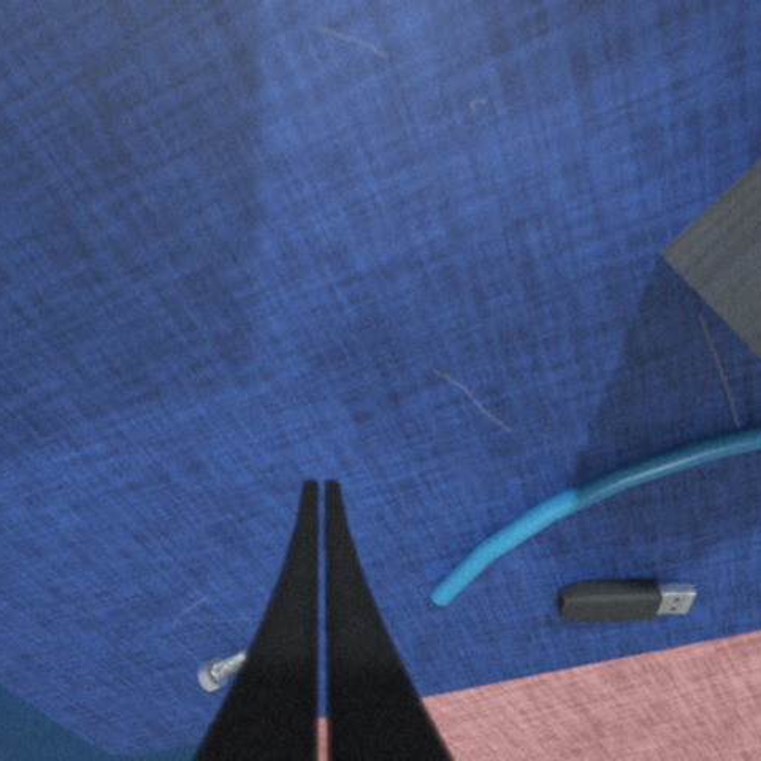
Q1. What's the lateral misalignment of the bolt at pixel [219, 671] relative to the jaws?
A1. left 4.1 cm

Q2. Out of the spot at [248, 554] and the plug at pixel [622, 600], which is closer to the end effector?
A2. the spot at [248, 554]

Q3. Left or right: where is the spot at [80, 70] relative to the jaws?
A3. left

